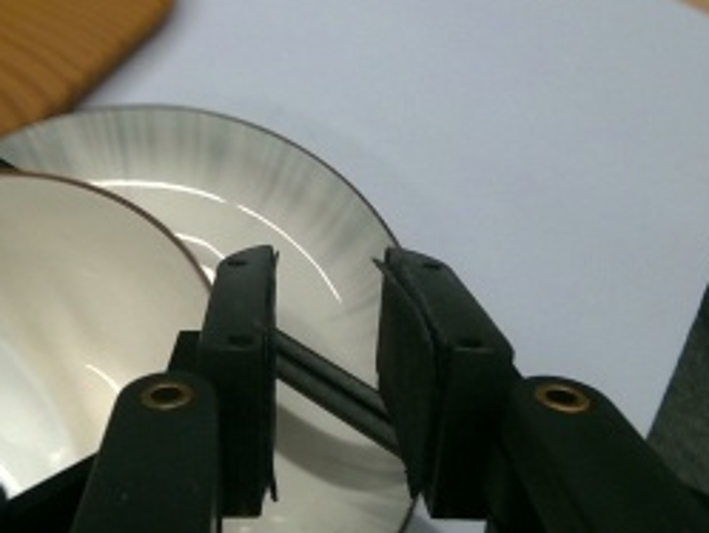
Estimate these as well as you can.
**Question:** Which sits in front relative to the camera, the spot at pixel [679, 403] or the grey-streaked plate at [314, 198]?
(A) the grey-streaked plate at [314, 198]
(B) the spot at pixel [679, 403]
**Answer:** (A) the grey-streaked plate at [314, 198]

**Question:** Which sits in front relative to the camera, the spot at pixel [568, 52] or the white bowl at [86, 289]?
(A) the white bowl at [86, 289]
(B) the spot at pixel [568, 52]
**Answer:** (A) the white bowl at [86, 289]

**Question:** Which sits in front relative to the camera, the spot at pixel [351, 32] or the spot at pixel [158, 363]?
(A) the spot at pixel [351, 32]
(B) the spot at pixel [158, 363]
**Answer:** (B) the spot at pixel [158, 363]

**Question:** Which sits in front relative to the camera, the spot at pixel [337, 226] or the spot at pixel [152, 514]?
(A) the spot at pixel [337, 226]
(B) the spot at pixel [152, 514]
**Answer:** (B) the spot at pixel [152, 514]

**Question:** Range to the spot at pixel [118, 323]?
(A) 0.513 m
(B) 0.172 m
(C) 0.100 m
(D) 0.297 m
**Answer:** (B) 0.172 m

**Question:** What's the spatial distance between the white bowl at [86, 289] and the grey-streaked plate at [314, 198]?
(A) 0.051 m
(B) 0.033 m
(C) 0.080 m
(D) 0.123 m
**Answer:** (C) 0.080 m

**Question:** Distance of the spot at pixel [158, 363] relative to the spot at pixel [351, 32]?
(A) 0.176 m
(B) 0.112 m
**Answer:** (A) 0.176 m

